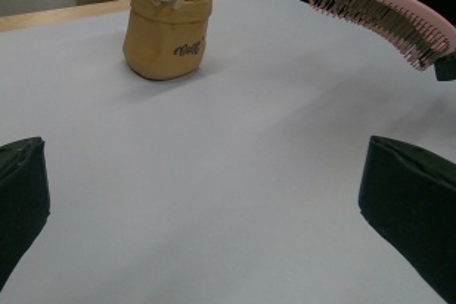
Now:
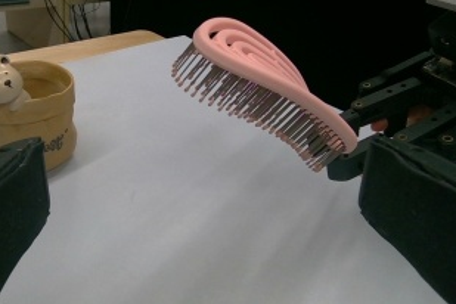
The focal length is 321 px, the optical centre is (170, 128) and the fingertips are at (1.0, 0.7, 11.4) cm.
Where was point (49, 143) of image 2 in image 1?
[191, 46]
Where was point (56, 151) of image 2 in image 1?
[194, 55]
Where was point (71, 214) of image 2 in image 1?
[200, 111]
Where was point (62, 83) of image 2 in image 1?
[198, 0]
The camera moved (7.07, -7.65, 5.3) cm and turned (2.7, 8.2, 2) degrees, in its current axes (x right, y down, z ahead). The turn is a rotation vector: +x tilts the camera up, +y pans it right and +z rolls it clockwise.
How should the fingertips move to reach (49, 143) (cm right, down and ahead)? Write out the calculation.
In image 1: (191, 46)
Lens distortion: small
With the camera's turn undone = (191, 46) rotated by (-2.7, -8.2, -2) degrees = (142, 62)
Parallax in x = 142 - 49 = 93 px
Pixels from centre = 142 - 170 = -28 px
Depth = (focal length * move right - pixels from centre * move ahead) / parallax = (321 * 7.07 - (-28) * 5.3) / 93 = (2269.47 - (-148.4)) / 93 = 2417.87 / 93 = 26.0 cm
Right of the camera = (x - centre x) * depth / focal length = (49 - 170) * 26.0 / 321 = -9.8 cm
Down from the camera = (y - centre y) * depth / focal length = (143 - 128) * 26.0 / 321 = 1.2 cm
Offset = (right, down, depth) - fingertips = (-9.8, 1.2, 26.0) - (1.0, 0.7, 11.4) = (-10.8, 0.5, 14.6) cm
If I closed now, would that point be between the fingertips? no
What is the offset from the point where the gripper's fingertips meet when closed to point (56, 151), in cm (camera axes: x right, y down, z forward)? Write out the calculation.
In image 1: (194, 55)
Lens distortion: small
With the camera's turn undone = (194, 55) rotated by (-2.7, -8.2, -2) degrees = (146, 71)
Parallax in x = 146 - 56 = 90 px
Pixels from centre = 146 - 170 = -24 px
Depth = (focal length * move right - pixels from centre * move ahead) / parallax = (321 * 7.07 - (-24) * 5.3) / 90 = (2269.47 - (-127.2)) / 90 = 2396.67 / 90 = 26.6 cm
Right of the camera = (x - centre x) * depth / focal length = (56 - 170) * 26.6 / 321 = -9.4 cm
Down from the camera = (y - centre y) * depth / focal length = (151 - 128) * 26.6 / 321 = 1.9 cm
Offset = (right, down, depth) - fingertips = (-9.4, 1.9, 26.6) - (1.0, 0.7, 11.4) = (-10.4, 1.2, 15.2) cm
If I closed now, would that point be between the fingertips? no
